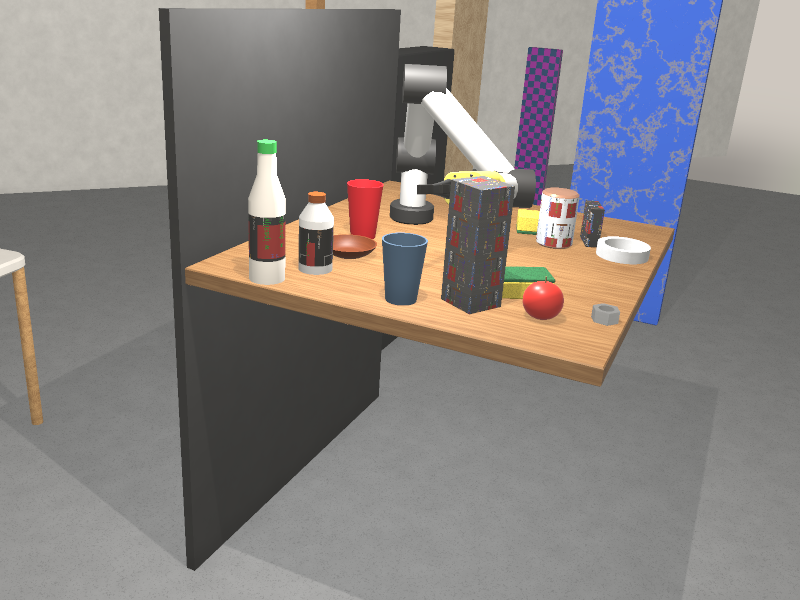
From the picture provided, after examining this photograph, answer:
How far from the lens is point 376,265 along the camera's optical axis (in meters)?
1.419

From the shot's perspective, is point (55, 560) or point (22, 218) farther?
point (22, 218)

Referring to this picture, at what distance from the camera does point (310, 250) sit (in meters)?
1.338

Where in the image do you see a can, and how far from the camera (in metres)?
(557, 218), 1.550 metres

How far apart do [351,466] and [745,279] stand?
231.1 cm

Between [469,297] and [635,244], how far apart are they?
0.521 metres

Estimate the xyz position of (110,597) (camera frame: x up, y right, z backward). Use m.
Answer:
(-0.568, -0.553, -1.497)

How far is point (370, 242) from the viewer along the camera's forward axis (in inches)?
58.30

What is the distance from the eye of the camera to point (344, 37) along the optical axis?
1676 mm

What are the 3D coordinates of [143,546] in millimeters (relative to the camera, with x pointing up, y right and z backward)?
(-514, -535, -1634)

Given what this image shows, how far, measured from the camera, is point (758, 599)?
5.247 ft

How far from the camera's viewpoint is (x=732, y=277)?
349.6 centimetres

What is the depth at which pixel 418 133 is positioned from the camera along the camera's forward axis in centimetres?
157.5

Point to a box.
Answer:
(477, 243)

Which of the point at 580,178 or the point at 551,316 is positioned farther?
the point at 580,178

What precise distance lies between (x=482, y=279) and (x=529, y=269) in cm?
15.2

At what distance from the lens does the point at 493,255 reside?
3.992ft

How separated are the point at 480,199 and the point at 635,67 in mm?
1771
